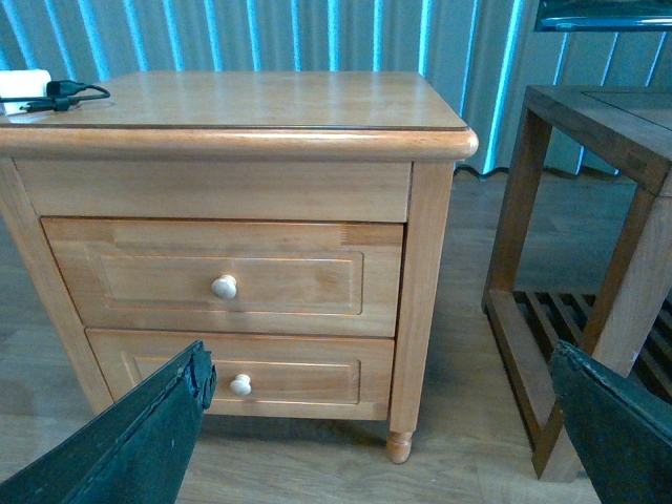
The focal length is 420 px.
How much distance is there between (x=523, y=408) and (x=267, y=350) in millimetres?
435

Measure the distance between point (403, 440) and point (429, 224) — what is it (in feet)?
1.14

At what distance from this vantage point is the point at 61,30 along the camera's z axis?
4.876 ft

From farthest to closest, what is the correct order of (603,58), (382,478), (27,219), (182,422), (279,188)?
1. (603,58)
2. (382,478)
3. (27,219)
4. (279,188)
5. (182,422)

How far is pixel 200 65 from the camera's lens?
152.1 cm

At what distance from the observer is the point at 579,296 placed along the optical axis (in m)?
0.87

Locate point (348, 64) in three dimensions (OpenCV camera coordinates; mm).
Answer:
(40, -685, 1481)

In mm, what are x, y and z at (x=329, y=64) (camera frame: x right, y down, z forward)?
(-27, -687, 1487)

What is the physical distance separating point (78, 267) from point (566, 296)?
2.883 ft

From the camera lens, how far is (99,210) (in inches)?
16.30

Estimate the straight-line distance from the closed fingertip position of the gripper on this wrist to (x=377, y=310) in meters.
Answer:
0.36

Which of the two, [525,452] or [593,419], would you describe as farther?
[525,452]

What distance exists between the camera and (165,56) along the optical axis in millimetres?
1502

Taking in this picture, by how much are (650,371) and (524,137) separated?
44.6 cm

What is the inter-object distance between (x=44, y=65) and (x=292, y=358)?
1704 millimetres

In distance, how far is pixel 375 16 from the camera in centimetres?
139.4

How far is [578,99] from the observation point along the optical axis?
586mm

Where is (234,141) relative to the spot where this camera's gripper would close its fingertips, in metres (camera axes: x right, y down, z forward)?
(-0.095, -0.122, 0.257)

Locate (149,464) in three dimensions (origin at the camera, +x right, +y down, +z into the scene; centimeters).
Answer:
(-3.3, 3.7, 7.3)

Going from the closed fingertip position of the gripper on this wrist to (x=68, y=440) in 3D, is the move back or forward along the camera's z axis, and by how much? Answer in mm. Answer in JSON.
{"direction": "back", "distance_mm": 35}

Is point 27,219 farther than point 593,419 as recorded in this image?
Yes

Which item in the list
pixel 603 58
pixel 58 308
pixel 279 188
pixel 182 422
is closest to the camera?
pixel 182 422

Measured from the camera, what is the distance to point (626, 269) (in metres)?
0.41

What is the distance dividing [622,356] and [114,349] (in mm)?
594

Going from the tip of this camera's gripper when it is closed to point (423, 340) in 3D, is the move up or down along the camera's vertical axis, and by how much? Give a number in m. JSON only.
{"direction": "down", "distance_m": 0.074}

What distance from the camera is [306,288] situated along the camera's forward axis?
45.0 cm

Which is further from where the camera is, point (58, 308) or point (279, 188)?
point (58, 308)
